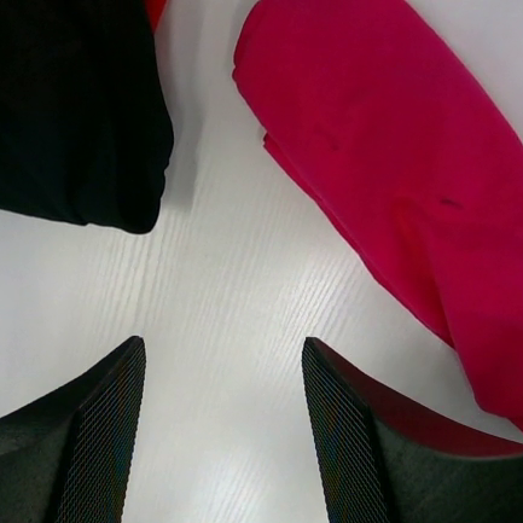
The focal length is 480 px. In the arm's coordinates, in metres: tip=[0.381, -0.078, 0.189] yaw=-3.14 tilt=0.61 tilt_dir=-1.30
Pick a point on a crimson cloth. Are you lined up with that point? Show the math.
Crimson cloth: at (378, 121)
Where the gripper would land if it went straight down: (272, 245)
Error right in the image ~ 0.058 m
Error up in the image ~ 0.076 m
Image right, in the arm's axes = (cos(yaw), sin(yaw)) = (cos(-3.14), sin(-3.14)) = (-1.000, -0.002)
Image up, in the arm's axes = (-sin(yaw), cos(yaw)) = (0.002, -1.000)
Move = error right * image right + error up * image up = 0.058 * (-1.000, -0.002) + 0.076 * (0.002, -1.000) = (-0.058, -0.076) m
Goal = tip + move = (0.381, -0.078) + (-0.058, -0.076) = (0.323, -0.154) m
Length of the move = sqrt((-0.058)**2 + (-0.076)**2) = 0.096 m
Lined up (within 0.02 m)? 0.096 >= 0.02, so no
